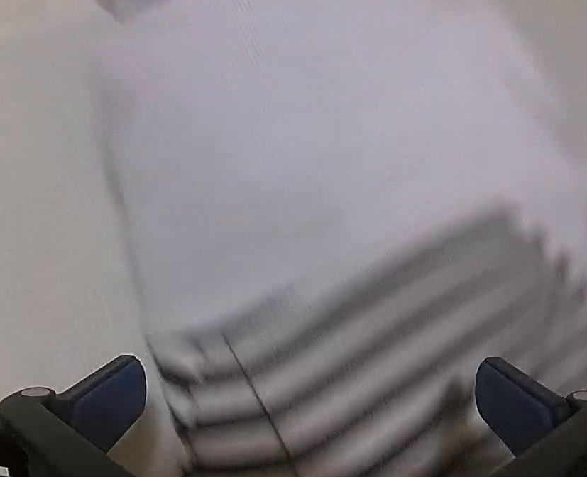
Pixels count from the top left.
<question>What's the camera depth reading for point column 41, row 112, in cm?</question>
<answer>About 23.3 centimetres from the camera.</answer>
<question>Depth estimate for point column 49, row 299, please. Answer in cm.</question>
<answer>Its depth is about 20.0 centimetres.</answer>
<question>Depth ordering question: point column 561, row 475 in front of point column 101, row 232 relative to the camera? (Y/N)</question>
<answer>Y</answer>
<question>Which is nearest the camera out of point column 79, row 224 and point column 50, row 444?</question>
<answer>That would be point column 50, row 444.</answer>
